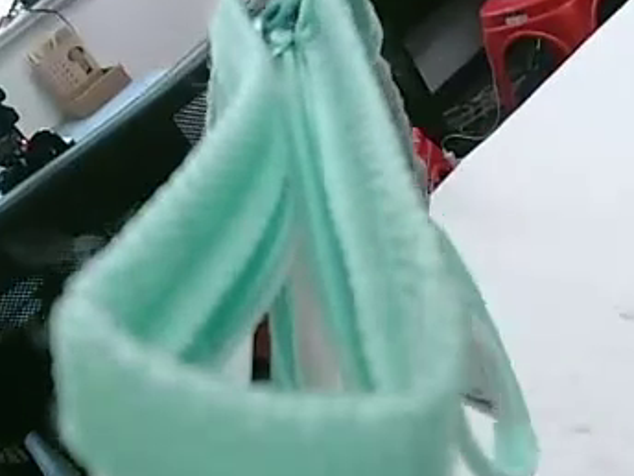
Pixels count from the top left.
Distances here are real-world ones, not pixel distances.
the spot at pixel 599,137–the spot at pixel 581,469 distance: 272 mm
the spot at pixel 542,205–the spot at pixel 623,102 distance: 101 mm
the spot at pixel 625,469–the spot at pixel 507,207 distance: 254 mm
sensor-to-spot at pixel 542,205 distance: 555 mm
